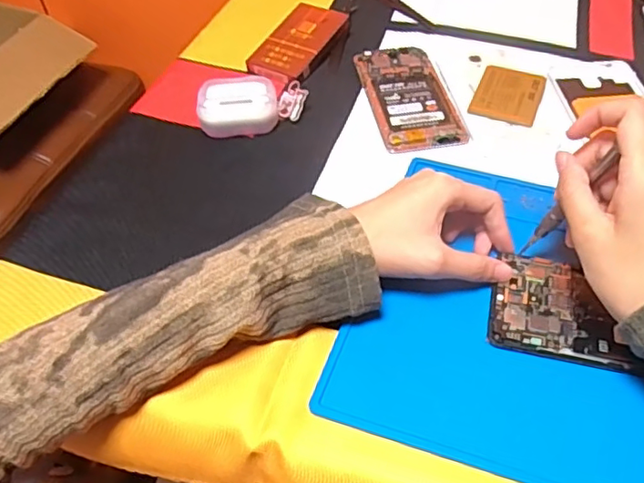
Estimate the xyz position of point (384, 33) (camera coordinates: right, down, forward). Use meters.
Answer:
(0.065, -0.210, 0.591)

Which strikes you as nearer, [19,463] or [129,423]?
[19,463]

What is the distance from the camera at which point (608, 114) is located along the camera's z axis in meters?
0.311

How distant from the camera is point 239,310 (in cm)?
32.9

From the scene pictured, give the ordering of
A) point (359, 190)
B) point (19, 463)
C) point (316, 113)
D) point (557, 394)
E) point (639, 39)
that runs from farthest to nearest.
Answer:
point (639, 39) > point (316, 113) > point (359, 190) > point (557, 394) > point (19, 463)

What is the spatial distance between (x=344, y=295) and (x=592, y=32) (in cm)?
43.3

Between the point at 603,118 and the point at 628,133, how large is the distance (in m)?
0.020

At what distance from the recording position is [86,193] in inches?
18.29

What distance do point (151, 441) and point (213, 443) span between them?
0.039m

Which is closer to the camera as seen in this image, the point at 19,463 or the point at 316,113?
the point at 19,463

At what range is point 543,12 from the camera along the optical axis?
61.8 centimetres

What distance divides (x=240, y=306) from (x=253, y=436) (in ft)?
0.238

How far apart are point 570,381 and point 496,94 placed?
0.267 meters

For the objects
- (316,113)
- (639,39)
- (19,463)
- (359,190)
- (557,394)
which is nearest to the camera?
(19,463)

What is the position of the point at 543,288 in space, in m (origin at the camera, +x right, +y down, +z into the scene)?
(0.143, 0.030, 0.366)

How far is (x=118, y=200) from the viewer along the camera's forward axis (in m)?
0.462

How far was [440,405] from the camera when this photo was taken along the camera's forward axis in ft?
1.134

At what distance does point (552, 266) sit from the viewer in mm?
377

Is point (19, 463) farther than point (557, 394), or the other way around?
point (557, 394)

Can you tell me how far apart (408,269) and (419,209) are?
0.039 m

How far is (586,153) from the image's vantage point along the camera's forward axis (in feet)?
1.109

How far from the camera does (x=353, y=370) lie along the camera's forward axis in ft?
1.139

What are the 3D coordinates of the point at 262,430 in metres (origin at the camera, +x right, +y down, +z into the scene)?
(-0.032, 0.105, 0.322)
